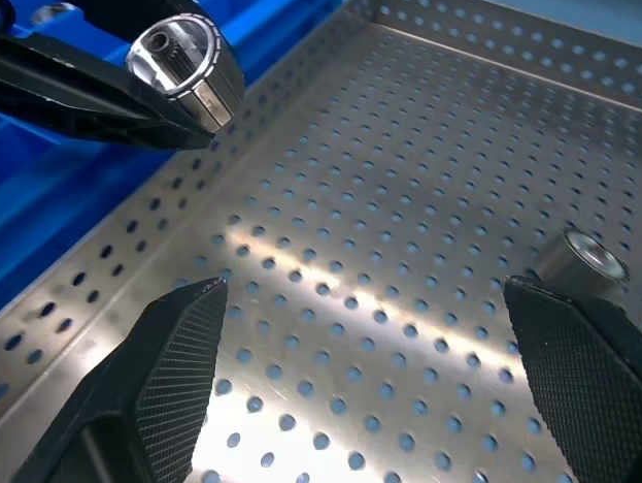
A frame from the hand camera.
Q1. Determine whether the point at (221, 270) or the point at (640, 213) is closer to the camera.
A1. I'd say the point at (221, 270).

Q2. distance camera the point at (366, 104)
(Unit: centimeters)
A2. I'd say 35.3 centimeters.

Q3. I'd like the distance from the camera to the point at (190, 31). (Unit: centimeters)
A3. Its depth is about 15.6 centimeters.

